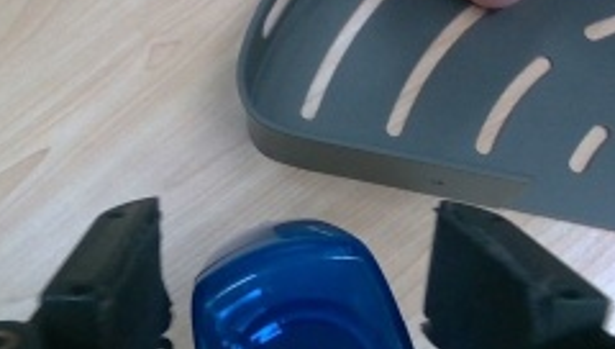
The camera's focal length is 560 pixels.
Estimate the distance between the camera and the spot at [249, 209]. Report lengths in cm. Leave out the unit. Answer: 25.7
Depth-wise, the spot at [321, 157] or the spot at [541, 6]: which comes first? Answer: spot at [321, 157]
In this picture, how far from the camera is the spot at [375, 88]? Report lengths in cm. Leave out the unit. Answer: 27.3
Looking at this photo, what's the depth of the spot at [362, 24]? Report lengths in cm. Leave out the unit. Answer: 28.3
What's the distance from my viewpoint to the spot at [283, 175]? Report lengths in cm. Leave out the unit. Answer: 26.2
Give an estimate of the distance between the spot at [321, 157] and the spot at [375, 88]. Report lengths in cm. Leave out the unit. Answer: 5.3
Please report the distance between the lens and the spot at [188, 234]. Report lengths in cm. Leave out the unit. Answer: 25.3
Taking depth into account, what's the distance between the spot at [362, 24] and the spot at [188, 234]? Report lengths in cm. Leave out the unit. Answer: 13.2
